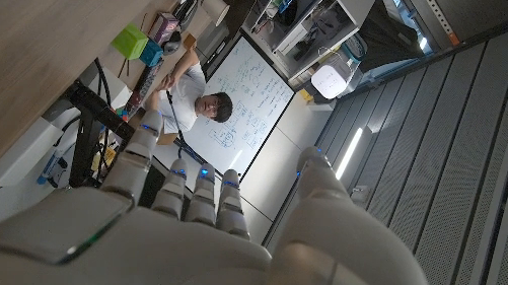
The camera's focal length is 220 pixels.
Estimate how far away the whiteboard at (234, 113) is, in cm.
222.5
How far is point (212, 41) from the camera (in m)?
2.125
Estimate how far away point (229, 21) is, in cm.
99.5
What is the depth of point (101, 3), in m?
0.369
